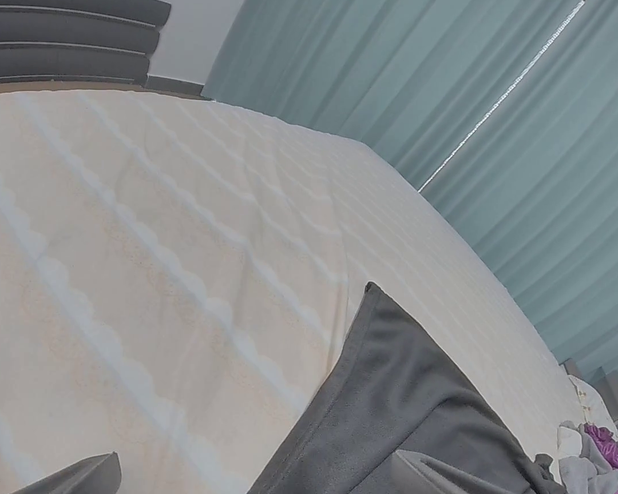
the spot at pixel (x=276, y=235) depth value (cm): 31.4
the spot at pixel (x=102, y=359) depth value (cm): 12.7
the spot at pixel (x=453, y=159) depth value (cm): 148.4
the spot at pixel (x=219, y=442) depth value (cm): 13.2
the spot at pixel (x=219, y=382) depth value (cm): 15.9
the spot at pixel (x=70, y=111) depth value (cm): 26.8
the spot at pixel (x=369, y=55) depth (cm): 152.9
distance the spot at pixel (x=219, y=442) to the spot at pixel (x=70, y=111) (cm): 37.6
